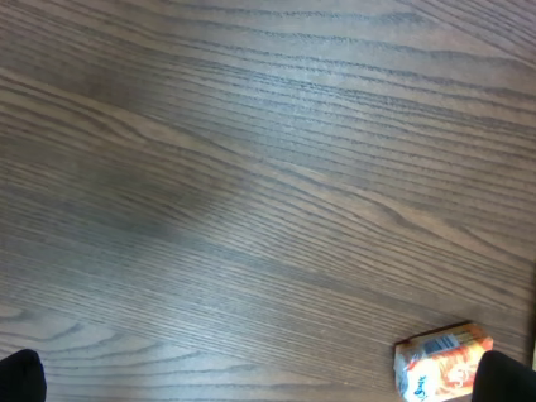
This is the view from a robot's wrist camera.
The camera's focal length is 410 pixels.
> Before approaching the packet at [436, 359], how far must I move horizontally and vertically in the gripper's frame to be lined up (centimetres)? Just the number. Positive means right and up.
[+14.7, -16.3]
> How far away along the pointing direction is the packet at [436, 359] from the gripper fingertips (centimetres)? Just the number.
17.4
